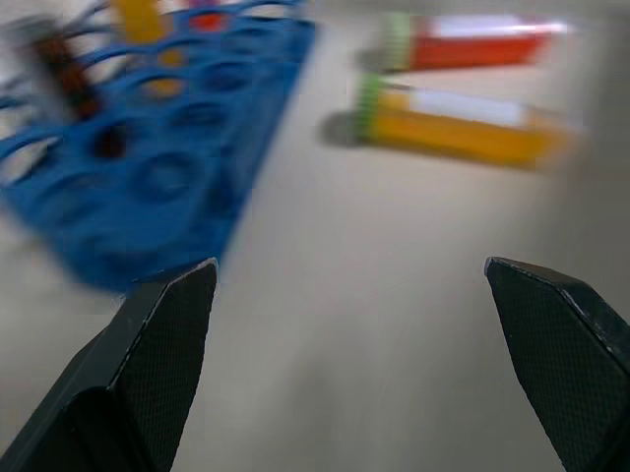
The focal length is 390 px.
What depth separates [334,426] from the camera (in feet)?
0.435

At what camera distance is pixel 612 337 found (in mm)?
62

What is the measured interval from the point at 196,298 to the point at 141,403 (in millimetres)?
28

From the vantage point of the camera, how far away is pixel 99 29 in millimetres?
226

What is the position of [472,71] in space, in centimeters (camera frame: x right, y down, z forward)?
(10.4, -11.0, 25.6)

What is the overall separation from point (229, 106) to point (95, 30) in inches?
4.60

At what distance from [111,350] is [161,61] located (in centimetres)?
19.5

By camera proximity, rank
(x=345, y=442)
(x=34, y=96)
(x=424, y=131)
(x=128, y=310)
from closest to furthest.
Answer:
(x=128, y=310)
(x=345, y=442)
(x=34, y=96)
(x=424, y=131)

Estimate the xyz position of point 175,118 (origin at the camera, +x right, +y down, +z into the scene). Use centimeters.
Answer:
(-6.4, -5.5, 17.9)

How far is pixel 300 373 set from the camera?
145mm

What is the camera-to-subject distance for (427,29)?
0.245m

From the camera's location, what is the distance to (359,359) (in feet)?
0.484

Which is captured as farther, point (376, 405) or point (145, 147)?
point (145, 147)

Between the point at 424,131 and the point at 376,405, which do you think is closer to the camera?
the point at 376,405

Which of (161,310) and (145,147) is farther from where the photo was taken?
(145,147)

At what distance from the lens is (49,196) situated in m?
0.155

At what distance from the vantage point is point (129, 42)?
214mm

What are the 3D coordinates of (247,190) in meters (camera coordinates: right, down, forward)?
(-0.034, -0.024, 0.197)

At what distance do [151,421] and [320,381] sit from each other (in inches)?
3.44

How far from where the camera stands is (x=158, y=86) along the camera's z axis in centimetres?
19.8

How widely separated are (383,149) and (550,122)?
0.084 m

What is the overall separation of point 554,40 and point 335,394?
0.284 meters

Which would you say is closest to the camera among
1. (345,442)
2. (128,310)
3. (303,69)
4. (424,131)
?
(128,310)
